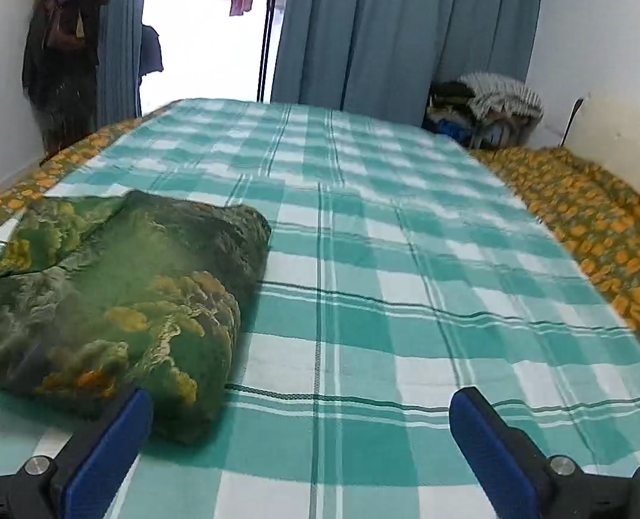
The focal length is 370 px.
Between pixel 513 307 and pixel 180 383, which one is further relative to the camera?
pixel 513 307

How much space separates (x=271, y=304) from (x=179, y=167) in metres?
0.439

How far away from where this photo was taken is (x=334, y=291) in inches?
16.32

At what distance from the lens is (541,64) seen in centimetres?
145.4

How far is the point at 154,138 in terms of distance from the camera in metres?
0.819

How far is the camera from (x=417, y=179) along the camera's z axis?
0.827m

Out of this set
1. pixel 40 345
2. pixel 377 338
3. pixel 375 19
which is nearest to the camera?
pixel 40 345

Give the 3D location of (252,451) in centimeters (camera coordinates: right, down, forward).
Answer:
(-4.8, 14.2, 23.5)

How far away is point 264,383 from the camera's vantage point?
11.47 inches

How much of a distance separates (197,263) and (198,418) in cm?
13.2

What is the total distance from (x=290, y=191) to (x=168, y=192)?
0.218 metres

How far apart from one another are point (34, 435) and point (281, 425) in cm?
20.7

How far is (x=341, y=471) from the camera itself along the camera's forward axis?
0.233 m

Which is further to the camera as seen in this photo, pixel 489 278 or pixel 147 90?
pixel 147 90

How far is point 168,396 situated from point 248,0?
83.66 inches

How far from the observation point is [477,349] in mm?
376

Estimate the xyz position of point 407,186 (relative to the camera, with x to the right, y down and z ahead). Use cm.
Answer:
(19.7, -16.3, 77.9)

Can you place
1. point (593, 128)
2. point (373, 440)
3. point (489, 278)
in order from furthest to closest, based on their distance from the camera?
1. point (593, 128)
2. point (489, 278)
3. point (373, 440)

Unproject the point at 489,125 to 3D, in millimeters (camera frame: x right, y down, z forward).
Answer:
(938, -743, 1726)

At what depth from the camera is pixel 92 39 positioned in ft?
4.065

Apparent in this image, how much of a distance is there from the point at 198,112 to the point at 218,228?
35.58 inches

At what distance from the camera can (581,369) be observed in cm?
37.8

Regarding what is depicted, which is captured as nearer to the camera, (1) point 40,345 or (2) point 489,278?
(1) point 40,345
